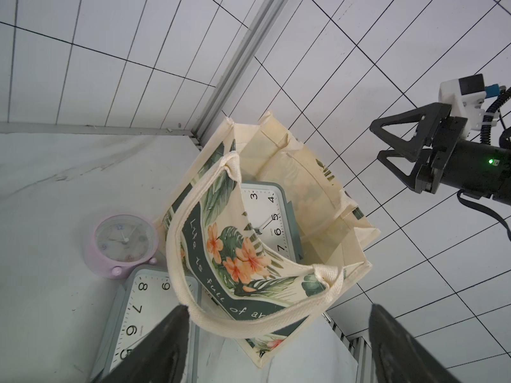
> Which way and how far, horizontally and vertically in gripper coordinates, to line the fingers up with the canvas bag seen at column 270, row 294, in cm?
0.3 centimetres to the left / 9.7 centimetres down
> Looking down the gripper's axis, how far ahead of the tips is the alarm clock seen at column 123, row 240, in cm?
about 17.7 centimetres
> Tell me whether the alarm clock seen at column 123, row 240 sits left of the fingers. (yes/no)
yes
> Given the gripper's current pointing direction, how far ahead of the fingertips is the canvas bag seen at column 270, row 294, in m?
about 0.089 metres
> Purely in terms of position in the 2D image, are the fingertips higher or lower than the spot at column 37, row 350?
higher
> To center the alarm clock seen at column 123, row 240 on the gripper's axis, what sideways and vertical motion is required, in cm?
21.0 centimetres to the left / 10.3 centimetres down
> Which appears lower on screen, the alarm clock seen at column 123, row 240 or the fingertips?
the fingertips
